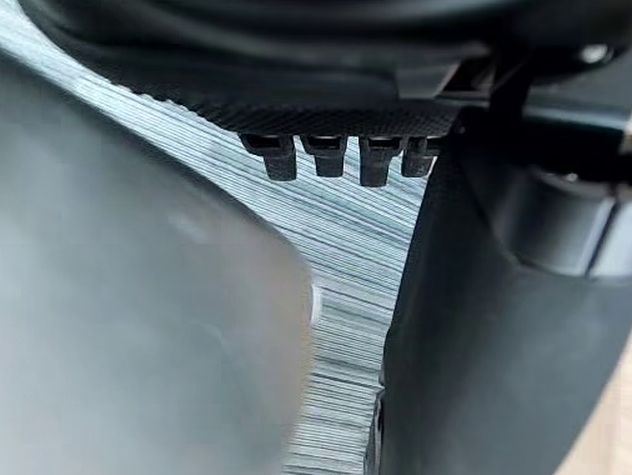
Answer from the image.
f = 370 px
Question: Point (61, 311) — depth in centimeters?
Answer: ~7.3 cm.

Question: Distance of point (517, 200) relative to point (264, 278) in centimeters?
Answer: ~7.6 cm.

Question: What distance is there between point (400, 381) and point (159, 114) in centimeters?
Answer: ~52.0 cm.

